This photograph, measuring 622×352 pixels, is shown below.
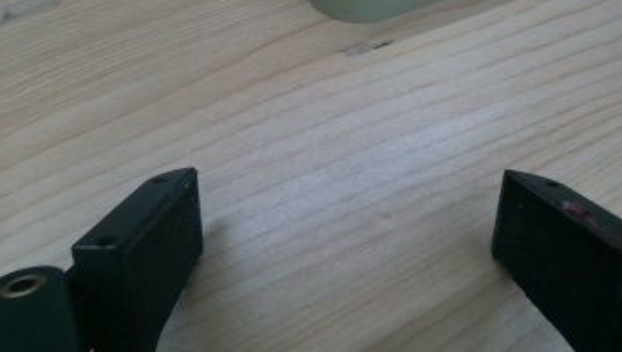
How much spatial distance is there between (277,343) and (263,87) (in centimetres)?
7.7

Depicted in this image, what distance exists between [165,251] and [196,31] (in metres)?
0.093

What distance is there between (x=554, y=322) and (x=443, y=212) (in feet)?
0.128

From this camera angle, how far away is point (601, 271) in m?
0.063

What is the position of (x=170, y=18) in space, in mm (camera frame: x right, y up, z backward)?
(-51, 57, -140)

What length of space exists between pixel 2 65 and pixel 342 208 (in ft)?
0.407

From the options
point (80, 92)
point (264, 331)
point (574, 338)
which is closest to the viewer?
point (574, 338)

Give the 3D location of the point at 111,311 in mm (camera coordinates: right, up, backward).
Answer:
(-32, -22, -62)

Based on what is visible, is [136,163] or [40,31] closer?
[136,163]

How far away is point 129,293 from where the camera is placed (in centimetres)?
6.2

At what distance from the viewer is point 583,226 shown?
6.6cm

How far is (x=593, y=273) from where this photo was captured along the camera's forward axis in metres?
0.065

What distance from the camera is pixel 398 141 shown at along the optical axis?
4.63 inches

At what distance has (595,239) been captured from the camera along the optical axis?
64 mm

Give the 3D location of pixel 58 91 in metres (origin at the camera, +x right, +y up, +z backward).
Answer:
(-0.082, 0.028, -0.125)

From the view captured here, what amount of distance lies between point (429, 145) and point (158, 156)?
0.080 metres

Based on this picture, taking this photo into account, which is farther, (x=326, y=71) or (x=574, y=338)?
(x=326, y=71)

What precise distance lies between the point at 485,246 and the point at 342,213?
3.8 cm

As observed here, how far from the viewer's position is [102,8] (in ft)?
0.468

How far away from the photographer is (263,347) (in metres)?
0.092

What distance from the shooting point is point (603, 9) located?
5.68 inches

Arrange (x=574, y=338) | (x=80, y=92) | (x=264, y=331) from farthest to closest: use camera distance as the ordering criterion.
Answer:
(x=80, y=92) > (x=264, y=331) > (x=574, y=338)

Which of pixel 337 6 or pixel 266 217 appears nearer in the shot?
pixel 266 217
